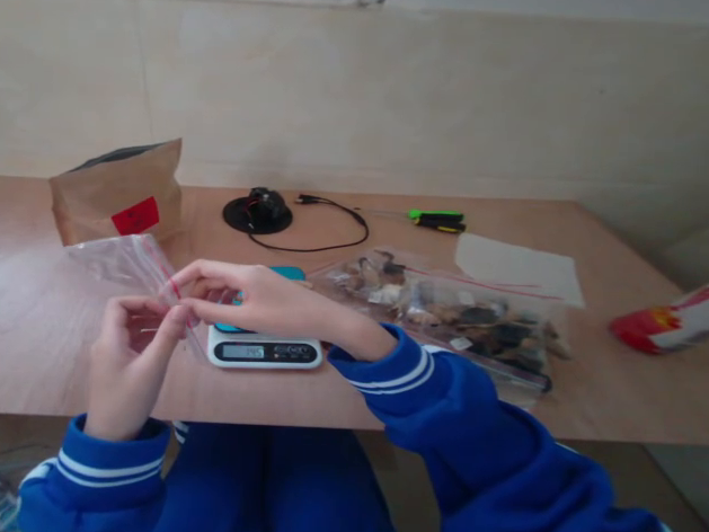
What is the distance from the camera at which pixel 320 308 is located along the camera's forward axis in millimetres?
252

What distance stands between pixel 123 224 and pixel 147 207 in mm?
42

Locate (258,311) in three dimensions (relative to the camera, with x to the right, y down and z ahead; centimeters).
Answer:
(-6.3, 4.2, 24.2)

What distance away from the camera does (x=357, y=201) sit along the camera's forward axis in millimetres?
720

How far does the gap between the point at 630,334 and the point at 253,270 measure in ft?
1.780

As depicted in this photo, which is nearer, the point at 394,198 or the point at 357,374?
the point at 357,374

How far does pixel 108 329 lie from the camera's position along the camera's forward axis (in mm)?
221

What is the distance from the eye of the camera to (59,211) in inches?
12.57

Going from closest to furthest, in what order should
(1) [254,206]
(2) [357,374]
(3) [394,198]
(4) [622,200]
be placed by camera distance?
(2) [357,374]
(1) [254,206]
(3) [394,198]
(4) [622,200]

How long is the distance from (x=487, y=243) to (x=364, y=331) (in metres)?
0.512

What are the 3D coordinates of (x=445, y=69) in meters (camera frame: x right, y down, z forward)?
(0.124, -0.374, 0.558)

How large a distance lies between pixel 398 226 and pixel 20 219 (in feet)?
2.154

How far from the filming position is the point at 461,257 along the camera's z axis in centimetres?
66.8

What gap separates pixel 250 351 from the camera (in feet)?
1.394

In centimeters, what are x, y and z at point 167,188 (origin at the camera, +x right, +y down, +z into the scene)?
(-23.9, -13.7, 42.1)

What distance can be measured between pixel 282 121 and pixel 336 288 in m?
0.358

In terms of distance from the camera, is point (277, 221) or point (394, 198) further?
point (394, 198)

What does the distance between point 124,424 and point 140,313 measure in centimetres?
10.0

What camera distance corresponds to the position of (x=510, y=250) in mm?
719

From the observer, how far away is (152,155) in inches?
13.76

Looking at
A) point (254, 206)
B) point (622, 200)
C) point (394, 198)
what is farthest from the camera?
point (622, 200)

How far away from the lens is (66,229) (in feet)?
1.171
